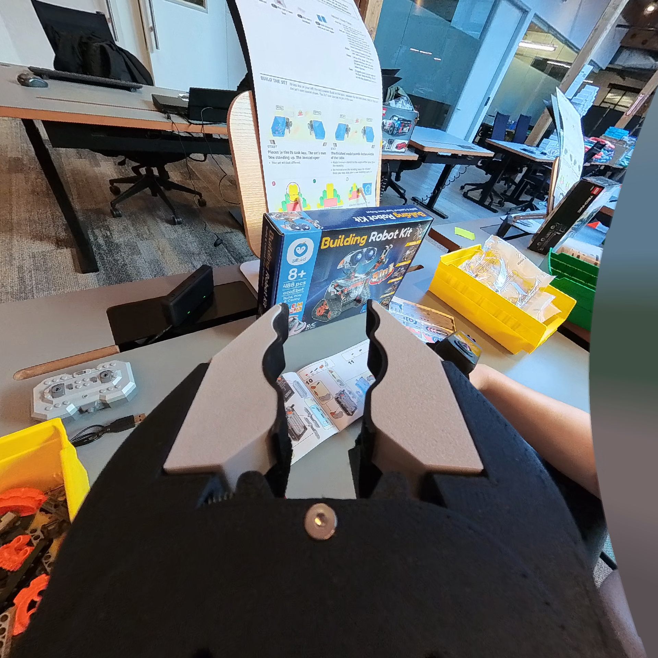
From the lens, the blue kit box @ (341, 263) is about 46.2 cm away.
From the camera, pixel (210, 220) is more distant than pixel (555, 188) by 106.8 cm.
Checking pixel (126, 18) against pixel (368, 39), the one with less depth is pixel (368, 39).
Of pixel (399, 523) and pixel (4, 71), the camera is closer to pixel (399, 523).
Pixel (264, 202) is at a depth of 43.7 cm.
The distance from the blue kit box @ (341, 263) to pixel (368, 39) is 41.7 cm.
